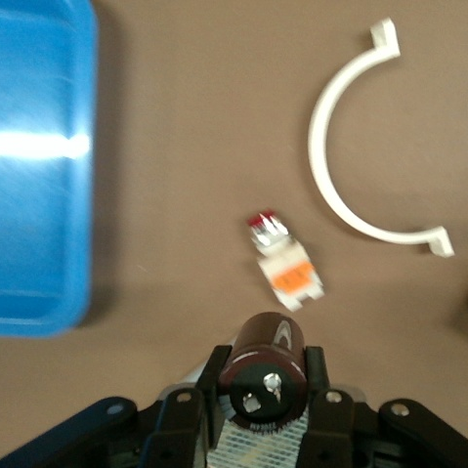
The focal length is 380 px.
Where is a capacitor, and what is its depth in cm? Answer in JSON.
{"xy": [263, 383], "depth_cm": 12.9}
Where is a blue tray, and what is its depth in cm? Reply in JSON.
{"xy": [35, 44], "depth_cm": 28.5}
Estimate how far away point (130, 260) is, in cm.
31.6
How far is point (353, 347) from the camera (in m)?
0.350
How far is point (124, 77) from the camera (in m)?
0.297
